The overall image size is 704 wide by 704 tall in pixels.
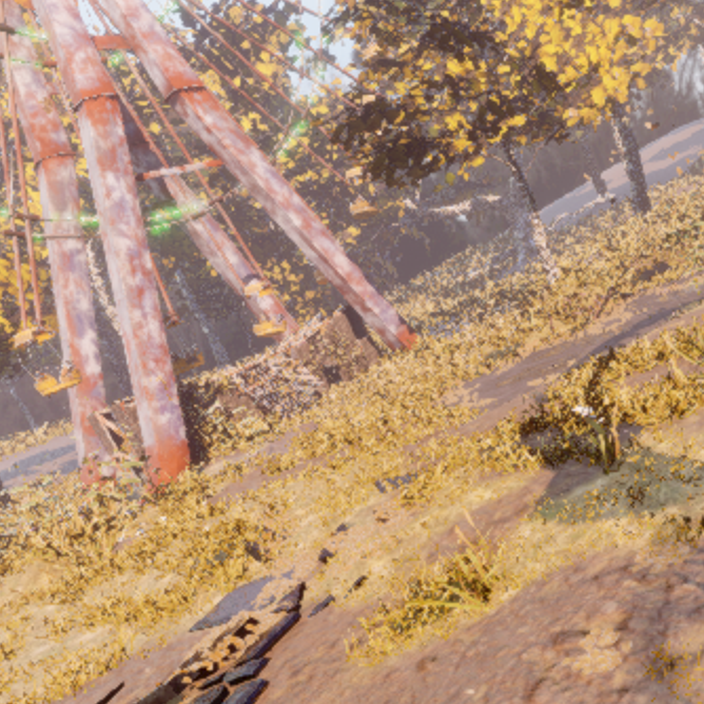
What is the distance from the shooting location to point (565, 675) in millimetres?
5576

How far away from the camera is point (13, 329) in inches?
1567

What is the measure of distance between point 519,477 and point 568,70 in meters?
22.8

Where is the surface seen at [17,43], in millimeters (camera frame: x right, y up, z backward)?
(-14485, 13457, -35581)

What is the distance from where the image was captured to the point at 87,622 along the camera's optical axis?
1550 centimetres

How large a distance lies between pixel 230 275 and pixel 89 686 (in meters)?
30.7

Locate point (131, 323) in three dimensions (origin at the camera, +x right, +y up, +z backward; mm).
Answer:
(-8369, 868, -28832)

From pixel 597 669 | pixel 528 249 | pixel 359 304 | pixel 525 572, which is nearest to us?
pixel 597 669

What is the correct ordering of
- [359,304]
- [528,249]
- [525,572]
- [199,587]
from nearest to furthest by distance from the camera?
[525,572] < [199,587] < [359,304] < [528,249]

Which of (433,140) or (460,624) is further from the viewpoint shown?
(433,140)

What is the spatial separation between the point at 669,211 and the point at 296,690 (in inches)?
1525

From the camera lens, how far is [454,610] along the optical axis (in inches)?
324

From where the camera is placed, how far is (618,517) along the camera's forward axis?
325 inches

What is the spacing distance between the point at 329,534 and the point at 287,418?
18127mm

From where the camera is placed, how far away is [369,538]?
1134 centimetres

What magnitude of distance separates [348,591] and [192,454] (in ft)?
71.6

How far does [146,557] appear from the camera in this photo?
17440 mm

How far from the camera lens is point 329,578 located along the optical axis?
434 inches

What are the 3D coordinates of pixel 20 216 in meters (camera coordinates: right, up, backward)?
(-12.86, 5.09, -30.66)

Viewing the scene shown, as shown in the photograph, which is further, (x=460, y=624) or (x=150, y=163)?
(x=150, y=163)

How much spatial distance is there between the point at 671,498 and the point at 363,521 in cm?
634

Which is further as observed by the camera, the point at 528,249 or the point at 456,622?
the point at 528,249

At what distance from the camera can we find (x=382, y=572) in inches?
417
